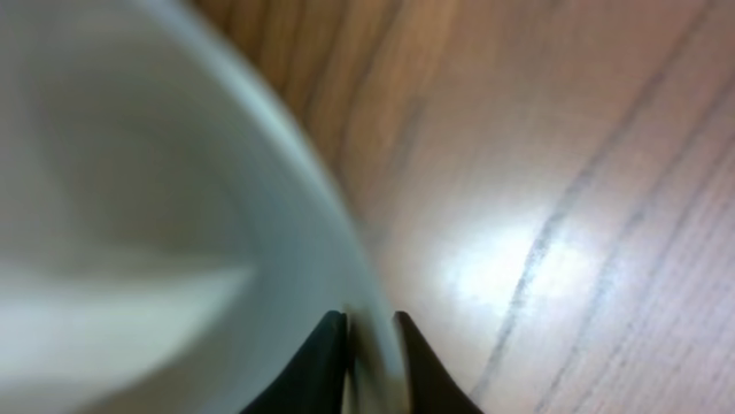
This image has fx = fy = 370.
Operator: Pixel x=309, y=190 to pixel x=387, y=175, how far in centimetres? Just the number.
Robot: 2.4
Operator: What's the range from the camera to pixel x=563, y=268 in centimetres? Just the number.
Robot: 12.6
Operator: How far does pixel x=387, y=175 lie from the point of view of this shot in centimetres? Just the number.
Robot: 11.4
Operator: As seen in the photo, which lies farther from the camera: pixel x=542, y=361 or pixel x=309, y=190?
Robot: pixel x=542, y=361
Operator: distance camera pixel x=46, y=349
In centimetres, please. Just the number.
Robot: 12.0
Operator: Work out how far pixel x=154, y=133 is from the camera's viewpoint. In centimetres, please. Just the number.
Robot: 10.3
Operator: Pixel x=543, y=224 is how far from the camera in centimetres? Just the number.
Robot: 12.1
